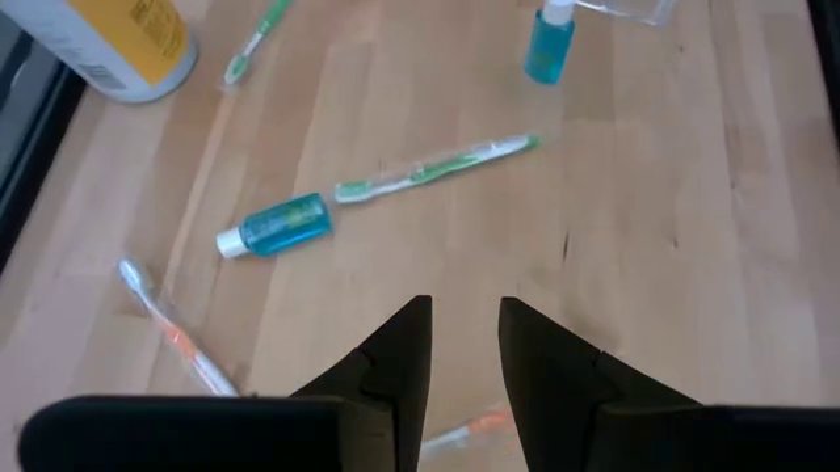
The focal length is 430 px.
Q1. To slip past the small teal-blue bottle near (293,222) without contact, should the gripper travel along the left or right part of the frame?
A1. right

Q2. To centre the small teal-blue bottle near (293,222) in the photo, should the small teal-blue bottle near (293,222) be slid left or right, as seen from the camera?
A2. right

